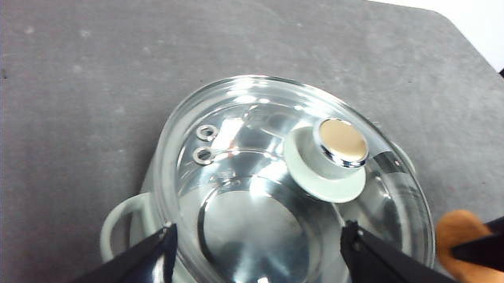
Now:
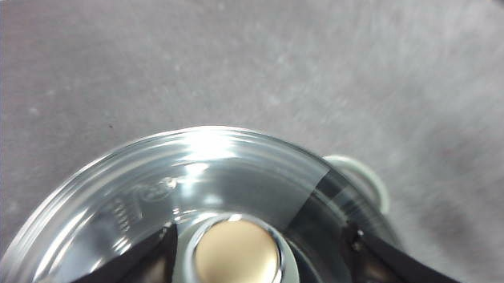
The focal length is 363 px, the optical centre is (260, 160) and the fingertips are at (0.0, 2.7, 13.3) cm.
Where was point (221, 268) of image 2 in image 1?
[335, 141]
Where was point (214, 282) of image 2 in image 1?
[331, 146]
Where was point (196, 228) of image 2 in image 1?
[317, 119]
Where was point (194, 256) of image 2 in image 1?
[319, 129]
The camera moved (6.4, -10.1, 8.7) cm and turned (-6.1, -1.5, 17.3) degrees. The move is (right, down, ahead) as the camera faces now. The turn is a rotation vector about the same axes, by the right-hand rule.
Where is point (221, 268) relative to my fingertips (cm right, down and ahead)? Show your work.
Same point in image 1: (335, 141)
Lens distortion: small
Corrected for the turn = (335, 141) rotated by (6.1, 1.5, -17.3) degrees = (331, 79)
Parallax in y = 79 − 268 = -189 px
Pixels from centre = 79 − 160 = -81 px
Depth = (focal length × move down − pixels from centre × move ahead) ÷ parallax = (363 × (-10.1) − (-81) × 8.7) ÷ (-189) = (-3666.3 − (-704.7)) ÷ (-189) = -2961.6 ÷ (-189) = 15.7 cm
Right of the camera = (x − centre x) × depth ÷ focal length = (221 − 260) × 15.7 ÷ 363 = -1.7 cm
Down from the camera = (y − centre y) × depth ÷ focal length = (268 − 160) × 15.7 ÷ 363 = 4.7 cm
From the fingertips = (right, down, depth) − fingertips = (-1.7, 4.7, 15.7) − (0.0, 2.7, 13.3) = (-1.7, 2.0, 2.4) cm
Between the fingers? no
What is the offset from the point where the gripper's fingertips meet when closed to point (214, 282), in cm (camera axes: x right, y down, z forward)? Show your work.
Same point in image 1: (331, 146)
Lens distortion: small
Corrected for the turn = (331, 146) rotated by (6.1, 1.5, -17.3) degrees = (328, 85)
Parallax in y = 85 − 282 = -197 px
Pixels from centre = 85 − 160 = -75 px
Depth = (focal length × move down − pixels from centre × move ahead) ÷ parallax = (363 × (-10.1) − (-75) × 8.7) ÷ (-197) = (-3666.3 − (-652.5)) ÷ (-197) = -3013.8 ÷ (-197) = 15.3 cm
Right of the camera = (x − centre x) × depth ÷ focal length = (214 − 260) × 15.3 ÷ 363 = -1.9 cm
Down from the camera = (y − centre y) × depth ÷ focal length = (282 − 160) × 15.3 ÷ 363 = 5.1 cm
From the fingertips = (right, down, depth) − fingertips = (-1.9, 5.1, 15.3) − (0.0, 2.7, 13.3) = (-1.9, 2.4, 2.0) cm
Between the fingers? no
